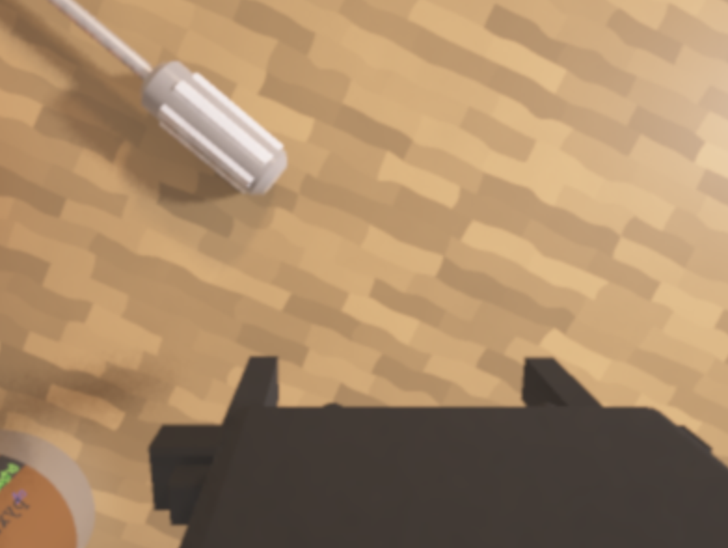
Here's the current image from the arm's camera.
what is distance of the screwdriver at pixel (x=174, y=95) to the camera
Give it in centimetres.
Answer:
14.8 cm or so.
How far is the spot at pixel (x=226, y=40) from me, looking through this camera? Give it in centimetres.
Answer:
16.4 cm, roughly.
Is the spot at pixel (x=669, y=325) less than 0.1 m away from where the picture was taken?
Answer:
No.
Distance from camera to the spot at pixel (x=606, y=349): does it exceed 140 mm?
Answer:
Yes.
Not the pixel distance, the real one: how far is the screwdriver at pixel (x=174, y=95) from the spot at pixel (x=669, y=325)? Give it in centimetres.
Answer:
Just about 20.0 cm.
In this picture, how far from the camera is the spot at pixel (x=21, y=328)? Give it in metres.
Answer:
About 0.178 m from the camera.
